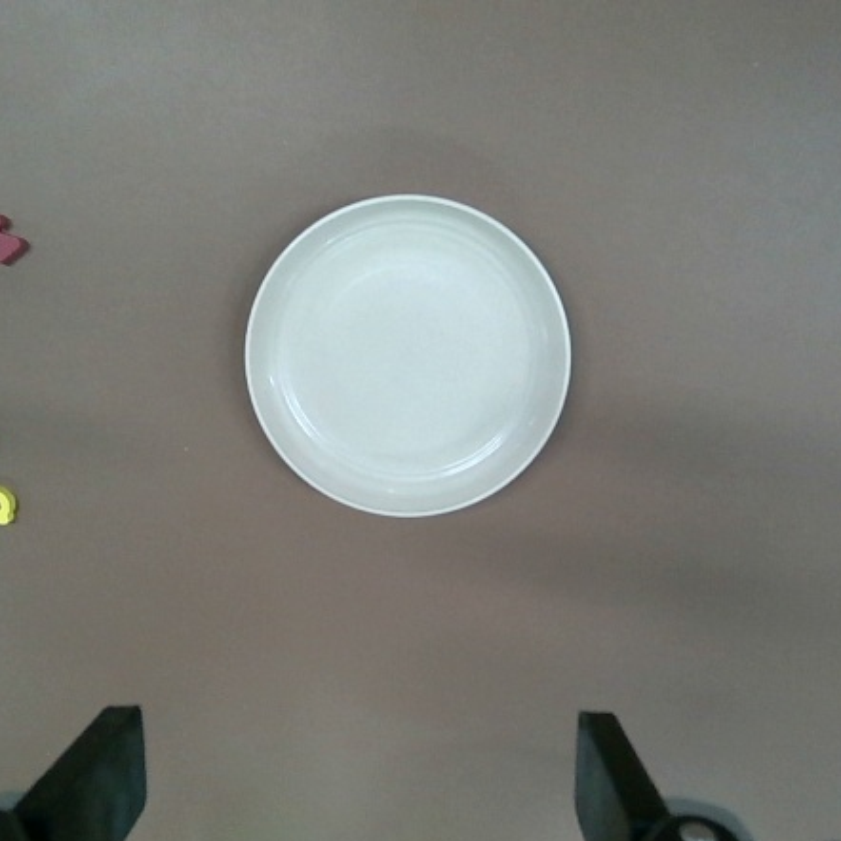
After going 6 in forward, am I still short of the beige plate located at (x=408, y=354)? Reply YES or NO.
YES
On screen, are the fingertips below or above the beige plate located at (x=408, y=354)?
below
